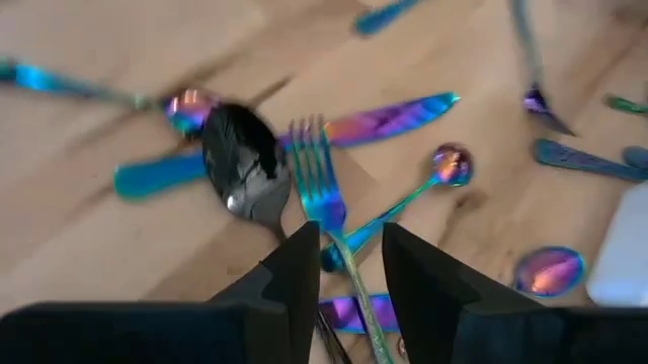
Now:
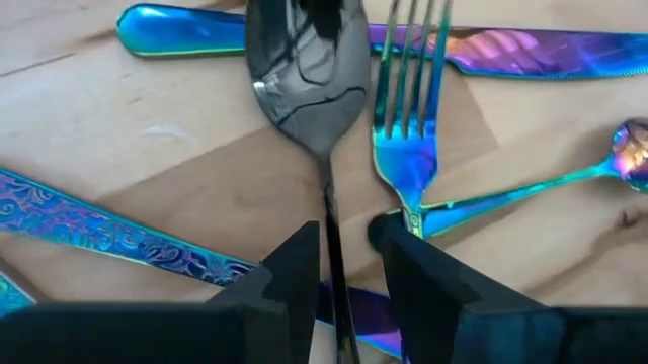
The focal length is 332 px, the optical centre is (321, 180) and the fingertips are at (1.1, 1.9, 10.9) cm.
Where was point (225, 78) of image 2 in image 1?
[192, 200]
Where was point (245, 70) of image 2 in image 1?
[208, 191]
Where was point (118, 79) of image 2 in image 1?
[121, 221]
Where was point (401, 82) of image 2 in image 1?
[308, 164]
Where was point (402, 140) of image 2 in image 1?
[320, 199]
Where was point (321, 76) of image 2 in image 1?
[264, 182]
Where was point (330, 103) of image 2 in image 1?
[272, 194]
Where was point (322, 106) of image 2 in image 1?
[266, 195]
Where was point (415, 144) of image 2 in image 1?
[329, 199]
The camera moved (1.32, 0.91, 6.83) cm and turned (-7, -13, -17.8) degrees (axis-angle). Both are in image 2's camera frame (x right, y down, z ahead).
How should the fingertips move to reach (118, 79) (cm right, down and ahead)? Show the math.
Match in image 1: (121, 221)
Lens distortion: small
Without the rotation = (121, 221) rotated by (7, 13, 17.8) degrees = (215, 133)
Shift in x = 215 - 118 = 97 px
Pixels from centre = 215 - 321 = -106 px
Depth = (focal length × move right - pixels from centre × move ahead) / shift = (332 × 1.32 - (-106) × 6.83) / 97 = (438.24 - (-723.98)) / 97 = 1162.22 / 97 = 12.0 cm
Right of the camera = (x - centre x) × depth / focal length = (118 - 321) × 12.0 / 332 = -7.3 cm
Down from the camera = (y - centre y) × depth / focal length = (79 - 180) × 12.0 / 332 = -3.7 cm
Offset = (right, down, depth) - fingertips = (-7.3, -3.7, 12.0) - (1.1, 1.9, 10.9) = (-8.4, -5.6, 1.1) cm
If I closed now, would that point be between the fingertips? no
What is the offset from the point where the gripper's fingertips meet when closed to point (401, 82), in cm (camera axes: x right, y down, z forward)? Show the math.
Match in image 1: (308, 164)
Lens distortion: small
Without the rotation = (308, 164) rotated by (7, 13, 17.8) degrees = (395, 131)
Shift in y = 131 - 82 = 49 px
Pixels from centre = 131 - 180 = -49 px
Depth = (focal length × move down - pixels from centre × move ahead) / shift = (332 × 0.91 - (-49) × 6.83) / 49 = (302.12 - (-334.67)) / 49 = 636.79 / 49 = 13.0 cm
Right of the camera = (x - centre x) × depth / focal length = (401 - 321) × 13.0 / 332 = 3.1 cm
Down from the camera = (y - centre y) × depth / focal length = (82 - 180) × 13.0 / 332 = -3.8 cm
Offset = (right, down, depth) - fingertips = (3.1, -3.8, 13.0) - (1.1, 1.9, 10.9) = (2.0, -5.7, 2.1) cm
If I closed now, would that point be between the fingertips? no
